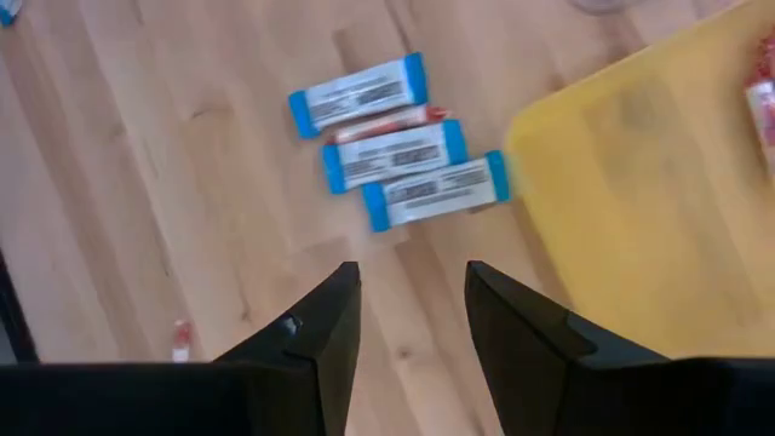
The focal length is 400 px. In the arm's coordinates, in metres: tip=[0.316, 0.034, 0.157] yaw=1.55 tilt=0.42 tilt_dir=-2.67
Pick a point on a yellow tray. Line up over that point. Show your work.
Yellow tray: at (678, 182)
Going straight down, the gripper lands at: (451, 246)
Offset right in the image: about 0.142 m
Offset up in the image: about 0.042 m
Image right, in the arm's axes = (cos(yaw), sin(yaw)) = (cos(1.55), sin(1.55)) = (0.021, 1.000)
Image up, in the arm's axes = (-sin(yaw), cos(yaw)) = (-1.000, 0.021)
Move = offset right * image right + offset up * image up = 0.142 * (0.021, 1.000) + 0.042 * (-1.000, 0.021) = (-0.039, 0.143) m
Goal = tip + move = (0.316, 0.034) + (-0.039, 0.143) = (0.277, 0.177) m
Length of the move = sqrt((-0.039)^2 + 0.143^2) = 0.148 m
Lined up before moving (within 0.02 m)? 0.148 >= 0.02, so no
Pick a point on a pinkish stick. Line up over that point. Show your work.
Pinkish stick: at (390, 121)
Going straight down, the gripper lands at: (451, 246)
Offset right in the image: about -0.039 m
Offset up in the image: about 0.082 m
Image right, in the arm's axes = (cos(yaw), sin(yaw)) = (cos(1.55), sin(1.55)) = (0.021, 1.000)
Image up, in the arm's axes = (-sin(yaw), cos(yaw)) = (-1.000, 0.021)
Move = offset right * image right + offset up * image up = -0.039 * (0.021, 1.000) + 0.082 * (-1.000, 0.021) = (-0.083, -0.037) m
Goal = tip + move = (0.316, 0.034) + (-0.083, -0.037) = (0.233, -0.003) m
Length of the move = sqrt((-0.083)^2 + (-0.037)^2) = 0.091 m
Lined up before moving (within 0.02 m)? 0.091 >= 0.02, so no
